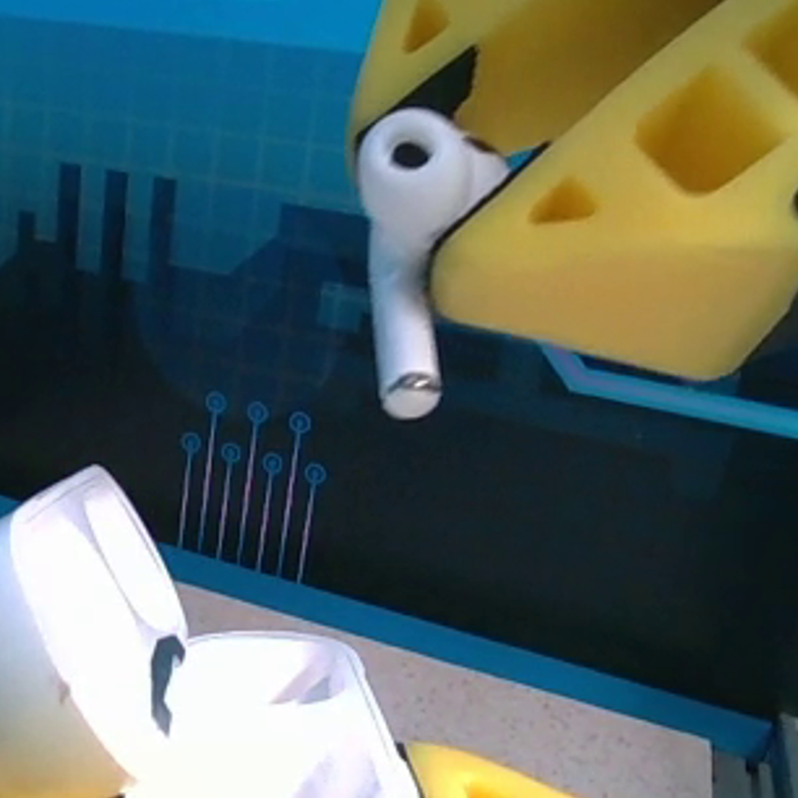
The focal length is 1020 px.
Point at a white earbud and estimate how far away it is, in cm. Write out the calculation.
Location: (421, 170)
Opposite edges: (375, 351), (446, 119)
Apparent size = √((446 − 375)² + (351 − 119)²) = 243 px
Actual size ≈ 2.5 cm
Distance from the camera = focal length × actual size ÷ apparent size = 1020 × 2.5 ÷ 243 = 10.5 cm
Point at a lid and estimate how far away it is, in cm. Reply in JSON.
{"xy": [48, 621], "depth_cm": 7.4}
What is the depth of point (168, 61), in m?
0.76
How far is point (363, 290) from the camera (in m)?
0.75
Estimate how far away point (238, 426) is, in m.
0.82
